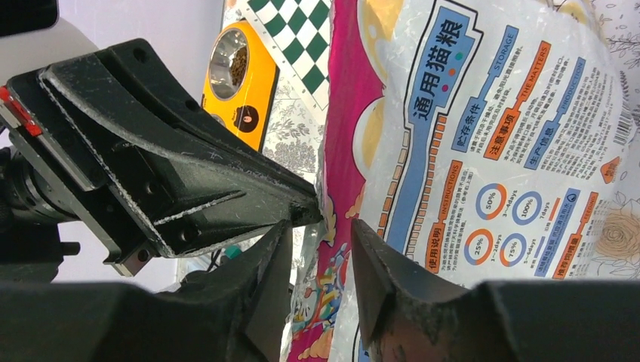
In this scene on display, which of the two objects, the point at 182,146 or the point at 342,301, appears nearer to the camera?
the point at 182,146

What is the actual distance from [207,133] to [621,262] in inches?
14.62

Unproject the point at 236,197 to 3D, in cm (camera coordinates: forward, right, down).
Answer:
(15.1, -4.0, 0.6)

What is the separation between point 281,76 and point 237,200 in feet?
1.611

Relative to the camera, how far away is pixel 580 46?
19.0 centimetres

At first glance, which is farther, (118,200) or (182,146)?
(118,200)

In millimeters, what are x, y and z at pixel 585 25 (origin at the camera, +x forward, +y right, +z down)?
(189, 153, -93)

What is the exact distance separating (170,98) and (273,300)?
0.386ft

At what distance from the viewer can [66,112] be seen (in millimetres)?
131

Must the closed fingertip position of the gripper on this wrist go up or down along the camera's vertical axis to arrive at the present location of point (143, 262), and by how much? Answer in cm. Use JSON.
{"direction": "down", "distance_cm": 2.0}

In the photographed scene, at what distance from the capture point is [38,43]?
0.143 m

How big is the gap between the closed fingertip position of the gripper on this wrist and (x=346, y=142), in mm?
39

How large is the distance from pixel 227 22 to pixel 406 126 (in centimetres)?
68.5

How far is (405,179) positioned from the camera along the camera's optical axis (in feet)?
0.554

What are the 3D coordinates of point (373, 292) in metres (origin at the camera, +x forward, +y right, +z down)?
(0.069, 0.011, 0.023)

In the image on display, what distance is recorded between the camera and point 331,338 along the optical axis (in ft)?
0.548

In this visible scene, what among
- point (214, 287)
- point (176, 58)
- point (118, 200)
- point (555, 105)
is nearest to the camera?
point (214, 287)

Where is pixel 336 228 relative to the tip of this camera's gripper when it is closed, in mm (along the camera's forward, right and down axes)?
(4, 7, 2)

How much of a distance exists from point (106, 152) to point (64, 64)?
1.45 inches

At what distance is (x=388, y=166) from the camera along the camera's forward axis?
161 mm

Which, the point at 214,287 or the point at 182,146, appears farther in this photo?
the point at 182,146

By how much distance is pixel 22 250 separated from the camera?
0.204 metres

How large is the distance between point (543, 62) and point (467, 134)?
0.193 ft

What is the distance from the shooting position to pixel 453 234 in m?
0.198

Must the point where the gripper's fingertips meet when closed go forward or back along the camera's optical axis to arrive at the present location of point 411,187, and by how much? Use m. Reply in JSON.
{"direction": "forward", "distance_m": 0.024}

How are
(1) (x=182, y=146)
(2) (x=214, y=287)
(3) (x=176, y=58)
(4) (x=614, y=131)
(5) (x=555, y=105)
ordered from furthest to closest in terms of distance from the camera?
1. (3) (x=176, y=58)
2. (4) (x=614, y=131)
3. (5) (x=555, y=105)
4. (1) (x=182, y=146)
5. (2) (x=214, y=287)

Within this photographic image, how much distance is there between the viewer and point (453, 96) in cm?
17.4
